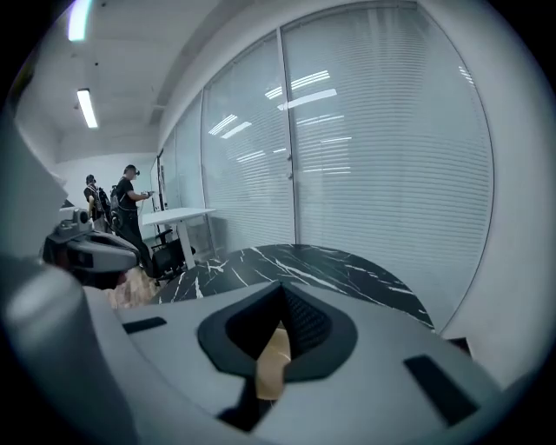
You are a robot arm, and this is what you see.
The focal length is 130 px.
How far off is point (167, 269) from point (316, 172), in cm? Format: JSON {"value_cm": 167.9}
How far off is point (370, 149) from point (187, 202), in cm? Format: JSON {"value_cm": 221.1}
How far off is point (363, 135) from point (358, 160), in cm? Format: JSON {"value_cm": 12.2}
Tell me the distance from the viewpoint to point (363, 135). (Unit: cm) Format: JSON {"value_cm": 47.4}
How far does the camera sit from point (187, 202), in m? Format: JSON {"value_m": 1.733}
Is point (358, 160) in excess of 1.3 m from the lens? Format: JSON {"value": false}
